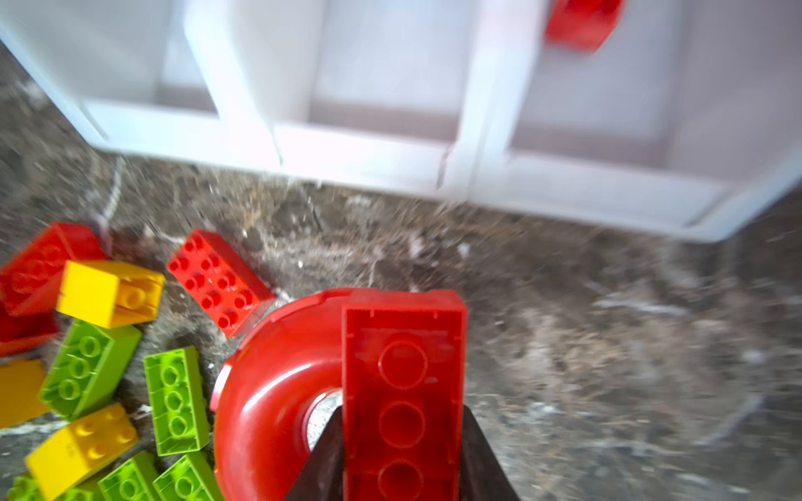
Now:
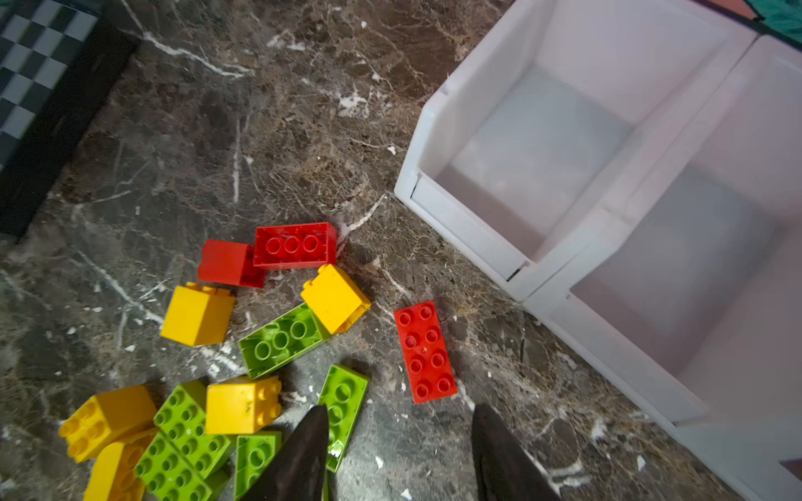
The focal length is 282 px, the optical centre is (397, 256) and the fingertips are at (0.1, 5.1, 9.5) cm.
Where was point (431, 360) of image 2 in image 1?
[219, 287]
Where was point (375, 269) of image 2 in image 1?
[150, 239]
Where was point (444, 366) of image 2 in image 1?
[232, 285]
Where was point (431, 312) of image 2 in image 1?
[198, 242]
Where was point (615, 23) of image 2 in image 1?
out of view
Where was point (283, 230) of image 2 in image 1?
[20, 261]
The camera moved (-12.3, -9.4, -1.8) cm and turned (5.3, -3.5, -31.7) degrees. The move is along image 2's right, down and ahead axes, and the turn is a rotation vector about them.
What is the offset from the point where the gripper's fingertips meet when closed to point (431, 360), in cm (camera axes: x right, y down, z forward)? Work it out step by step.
Same point in image 1: (219, 287)
Lens distortion: small
With the camera's turn undone = (219, 287) rotated by (-5.3, 3.5, 31.7) degrees = (245, 220)
Parallax in x = 245 - 431 = -186 px
Pixels from centre = 245 - 397 = -152 px
Depth = (focal length * move right - pixels from centre * move ahead) / parallax = (282 * (-12.3) - (-152) * (-1.8)) / (-186) = (-3468.6 - 273.6) / (-186) = -3742.2 / (-186) = 20.1 cm
Right of the camera: about 2.4 cm
Down from the camera: about 6.9 cm
From the fingertips = (right, down, depth) - fingertips = (2.4, 6.9, 20.1) - (0.1, 5.1, 9.5) = (2.3, 1.8, 10.6) cm
Would closing now pinch that exact spot? no
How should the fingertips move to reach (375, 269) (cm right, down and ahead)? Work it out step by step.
Same point in image 1: (150, 239)
Lens distortion: small
With the camera's turn undone = (150, 239) rotated by (-5.3, 3.5, 31.7) degrees = (218, 150)
Parallax in x = 218 - 375 = -157 px
Pixels from centre = 218 - 397 = -179 px
Depth = (focal length * move right - pixels from centre * move ahead) / parallax = (282 * (-12.3) - (-179) * (-1.8)) / (-157) = (-3468.6 - 322.2) / (-157) = -3790.8 / (-157) = 24.1 cm
Right of the camera = (x - centre x) * depth / focal length = (375 - 397) * 24.1 / 282 = -1.9 cm
Down from the camera = (y - centre y) * depth / focal length = (269 - 256) * 24.1 / 282 = 1.1 cm
From the fingertips = (right, down, depth) - fingertips = (-1.9, 1.1, 24.1) - (0.1, 5.1, 9.5) = (-2.0, -4.0, 14.6) cm
Would closing now pinch that exact spot? no
